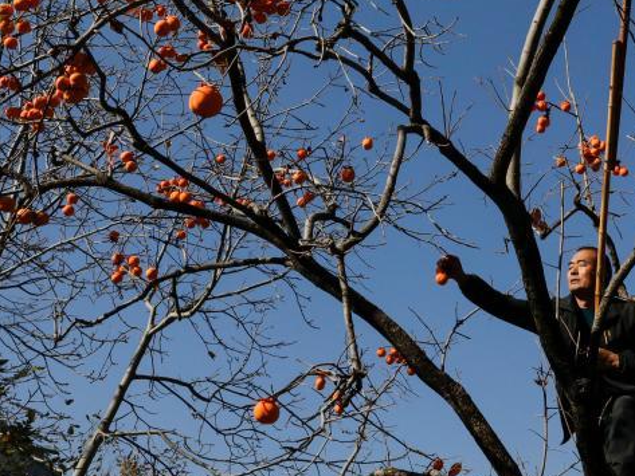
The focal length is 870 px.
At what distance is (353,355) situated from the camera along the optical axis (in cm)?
251

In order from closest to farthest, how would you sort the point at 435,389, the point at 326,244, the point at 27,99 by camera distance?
the point at 326,244
the point at 435,389
the point at 27,99

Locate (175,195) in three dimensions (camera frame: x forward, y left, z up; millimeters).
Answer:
(6153, 941, 302)

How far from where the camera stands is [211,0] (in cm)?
411

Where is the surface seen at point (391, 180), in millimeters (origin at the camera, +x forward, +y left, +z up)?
(3910, -334, 260)

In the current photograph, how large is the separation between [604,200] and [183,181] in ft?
11.9

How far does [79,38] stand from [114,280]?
3.06 m

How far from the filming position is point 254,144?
495 cm

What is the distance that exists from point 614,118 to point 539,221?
2101mm

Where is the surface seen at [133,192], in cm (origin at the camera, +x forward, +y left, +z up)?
(477, 94, 25)

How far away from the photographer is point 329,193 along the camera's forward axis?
5281 mm

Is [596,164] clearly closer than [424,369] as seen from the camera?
No

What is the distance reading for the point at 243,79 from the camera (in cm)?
489

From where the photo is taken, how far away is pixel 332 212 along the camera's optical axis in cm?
475

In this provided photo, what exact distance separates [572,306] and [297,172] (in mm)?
1943

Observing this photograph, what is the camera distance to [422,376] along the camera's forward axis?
178 inches

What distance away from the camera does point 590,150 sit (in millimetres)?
6402

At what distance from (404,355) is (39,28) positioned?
92.8 inches

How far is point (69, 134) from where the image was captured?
5.33 metres

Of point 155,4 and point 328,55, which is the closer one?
point 328,55

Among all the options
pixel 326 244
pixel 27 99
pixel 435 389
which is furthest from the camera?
pixel 27 99

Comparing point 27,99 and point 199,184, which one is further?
point 27,99

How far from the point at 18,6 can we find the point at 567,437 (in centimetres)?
369
